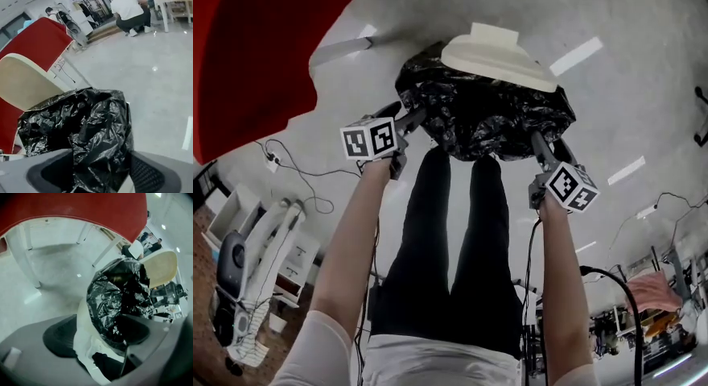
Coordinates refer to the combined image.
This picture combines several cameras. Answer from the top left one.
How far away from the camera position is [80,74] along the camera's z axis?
69.7 centimetres

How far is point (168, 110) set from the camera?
16.91 inches

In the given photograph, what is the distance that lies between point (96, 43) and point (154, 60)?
215.4 cm

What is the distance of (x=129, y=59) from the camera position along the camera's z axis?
3.255ft

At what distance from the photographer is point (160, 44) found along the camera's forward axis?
2.898ft

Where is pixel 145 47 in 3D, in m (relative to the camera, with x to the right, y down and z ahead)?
(0.655, -0.686, 0.992)

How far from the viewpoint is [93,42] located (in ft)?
8.99

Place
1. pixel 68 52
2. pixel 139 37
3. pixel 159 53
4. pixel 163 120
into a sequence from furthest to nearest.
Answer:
pixel 68 52 → pixel 139 37 → pixel 159 53 → pixel 163 120

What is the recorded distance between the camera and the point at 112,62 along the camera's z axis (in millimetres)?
1169

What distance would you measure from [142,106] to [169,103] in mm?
191

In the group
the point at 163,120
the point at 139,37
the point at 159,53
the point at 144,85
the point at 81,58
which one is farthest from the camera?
the point at 81,58

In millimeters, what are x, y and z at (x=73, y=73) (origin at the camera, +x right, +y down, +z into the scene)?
(-442, -439, 1599)

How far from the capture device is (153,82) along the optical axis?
0.62 metres

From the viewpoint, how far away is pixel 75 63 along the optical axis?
2.17 metres

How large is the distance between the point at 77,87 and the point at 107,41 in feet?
5.20

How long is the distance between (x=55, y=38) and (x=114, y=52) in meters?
1.11

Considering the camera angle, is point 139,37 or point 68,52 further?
point 68,52

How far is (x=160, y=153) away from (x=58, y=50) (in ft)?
2.76

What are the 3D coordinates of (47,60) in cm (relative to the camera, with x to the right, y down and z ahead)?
(-29.1, -22.3, 46.2)

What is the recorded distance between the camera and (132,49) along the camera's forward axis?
1121 millimetres

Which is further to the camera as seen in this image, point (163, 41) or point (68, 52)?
point (68, 52)

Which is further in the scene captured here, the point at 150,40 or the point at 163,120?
the point at 150,40

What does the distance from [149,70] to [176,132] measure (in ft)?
1.91
